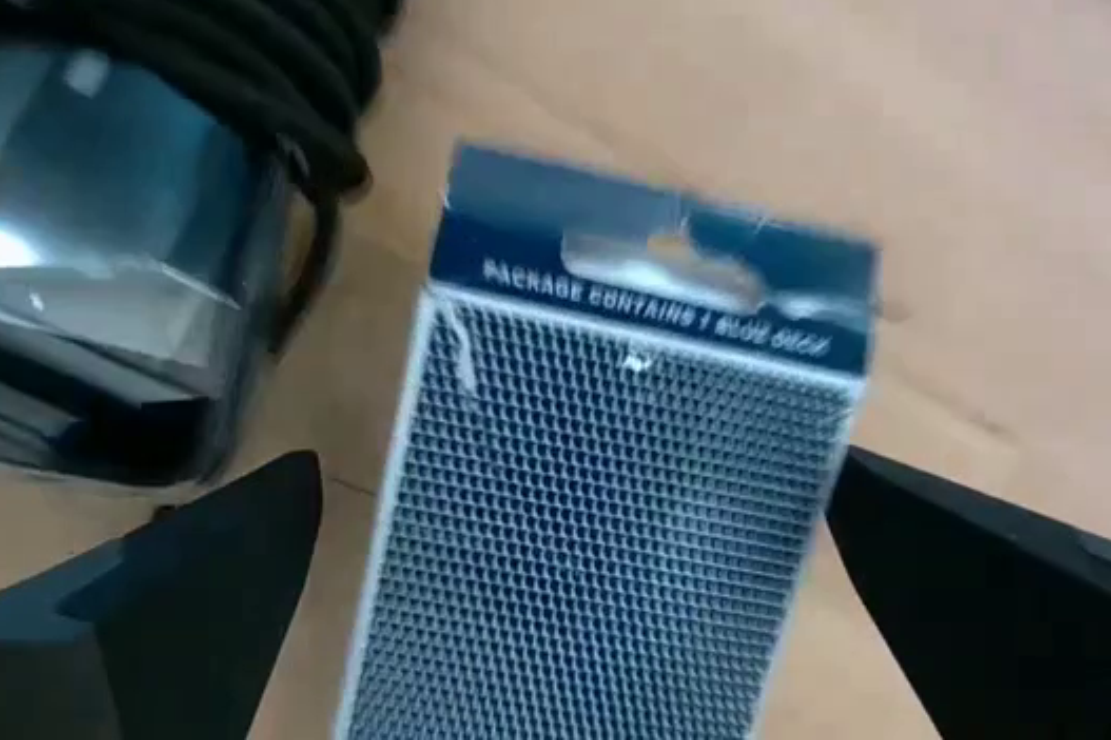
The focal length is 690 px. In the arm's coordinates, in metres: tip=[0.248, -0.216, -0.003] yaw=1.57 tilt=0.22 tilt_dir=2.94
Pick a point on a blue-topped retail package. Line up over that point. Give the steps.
Blue-topped retail package: pixel (650, 445)
Where the gripper would land: (579, 479)
Gap right in the image ~ 0.006 m
Gap up in the image ~ 0.011 m
Image right, in the arm's axes = (cos(yaw), sin(yaw)) = (cos(1.57), sin(1.57)) = (0.001, 1.000)
Image up, in the arm's axes = (-sin(yaw), cos(yaw)) = (-1.000, 0.001)
Move = gap right * image right + gap up * image up = 0.006 * (0.001, 1.000) + 0.011 * (-1.000, 0.001) = (-0.011, 0.006) m
Target = tip + move = (0.248, -0.216) + (-0.011, 0.006) = (0.237, -0.210) m
Distance to move = sqrt((-0.011)**2 + 0.006**2) = 0.013 m
Lined up before moving (within 0.02 m)? 0.013 < 0.02, so yes
